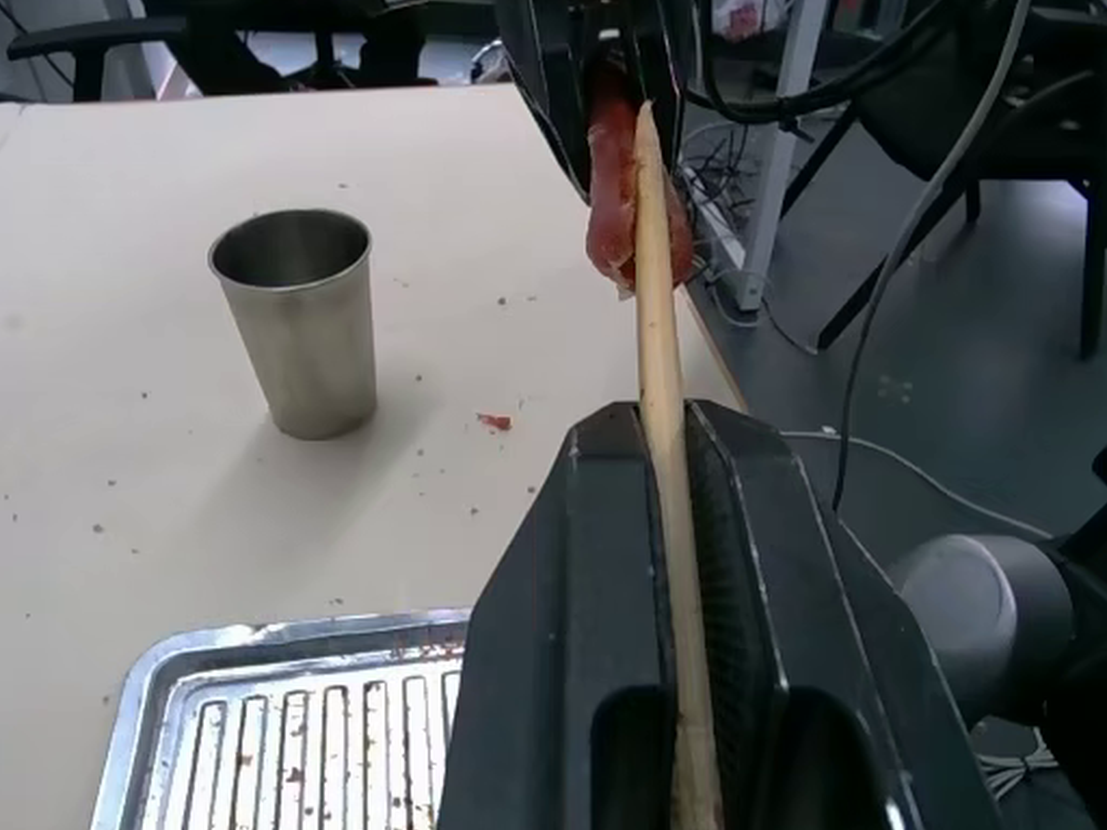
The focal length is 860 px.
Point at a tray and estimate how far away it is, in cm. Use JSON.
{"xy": [277, 759], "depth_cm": 24.9}
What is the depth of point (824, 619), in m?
0.063
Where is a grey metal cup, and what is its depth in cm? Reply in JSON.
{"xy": [290, 269], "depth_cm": 36.7}
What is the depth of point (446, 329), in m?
0.429
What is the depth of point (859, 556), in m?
0.068
